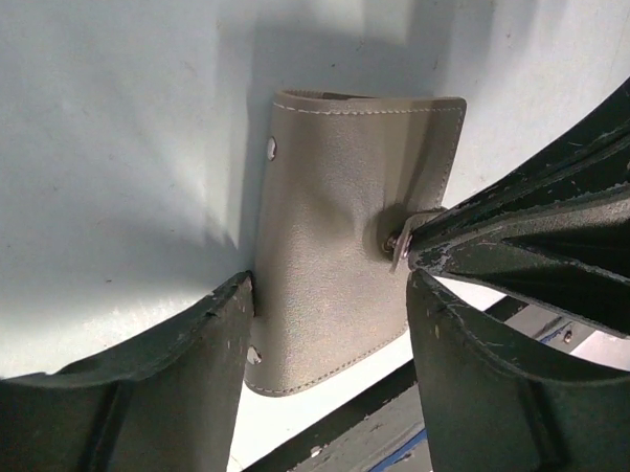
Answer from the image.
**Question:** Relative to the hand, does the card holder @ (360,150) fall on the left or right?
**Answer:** Right!

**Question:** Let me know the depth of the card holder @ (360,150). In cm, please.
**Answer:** Estimated at 13.7 cm.

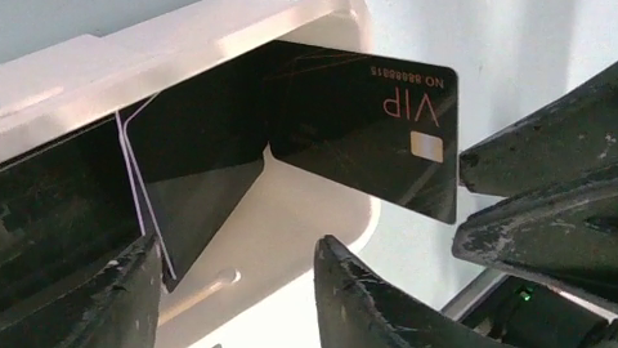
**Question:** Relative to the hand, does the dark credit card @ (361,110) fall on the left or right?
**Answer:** Right!

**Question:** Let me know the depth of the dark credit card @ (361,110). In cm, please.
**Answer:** Estimated at 17.5 cm.

